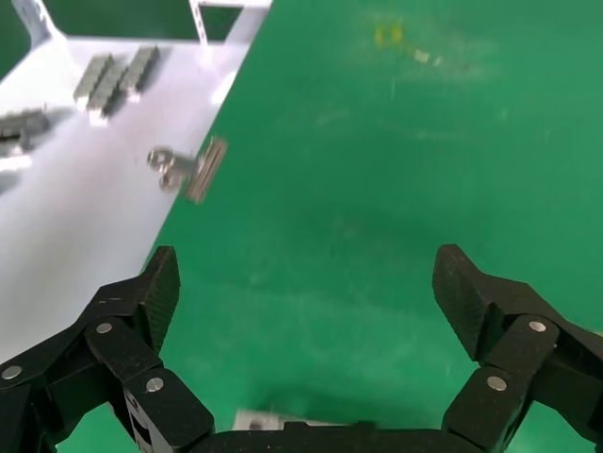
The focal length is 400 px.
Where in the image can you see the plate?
[267, 417]

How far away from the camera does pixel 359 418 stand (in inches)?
9.59

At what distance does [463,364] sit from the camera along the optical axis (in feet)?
0.85

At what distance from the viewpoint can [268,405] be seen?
24.9 cm

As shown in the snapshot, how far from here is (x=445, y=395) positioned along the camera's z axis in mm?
249

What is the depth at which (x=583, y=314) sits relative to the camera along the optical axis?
0.909 feet

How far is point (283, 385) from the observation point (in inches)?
10.07

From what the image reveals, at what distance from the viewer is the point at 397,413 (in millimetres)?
245
